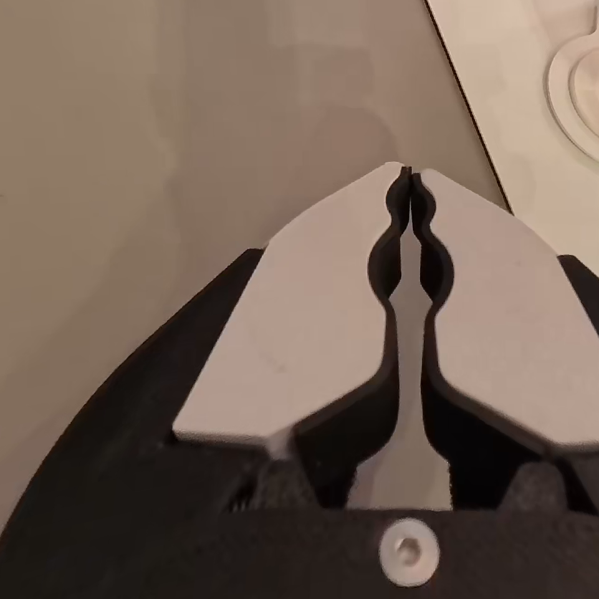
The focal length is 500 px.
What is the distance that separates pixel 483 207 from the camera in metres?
0.101

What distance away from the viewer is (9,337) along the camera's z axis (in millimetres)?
205

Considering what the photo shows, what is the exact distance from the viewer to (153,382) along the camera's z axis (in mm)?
81

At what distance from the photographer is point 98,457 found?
74 millimetres
